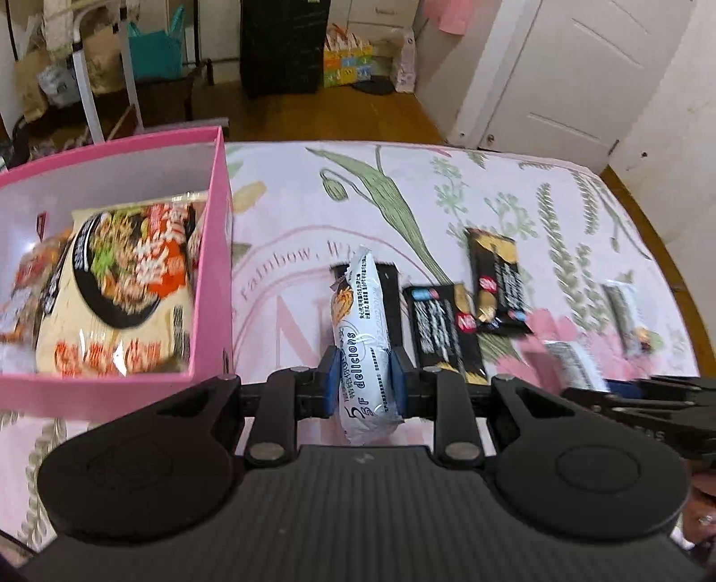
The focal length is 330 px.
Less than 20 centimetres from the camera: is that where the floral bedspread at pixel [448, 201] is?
No.

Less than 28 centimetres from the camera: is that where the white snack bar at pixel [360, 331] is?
Yes.

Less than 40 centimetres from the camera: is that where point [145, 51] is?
No.

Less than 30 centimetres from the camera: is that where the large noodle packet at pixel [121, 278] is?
Yes.

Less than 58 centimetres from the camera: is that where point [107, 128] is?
No.

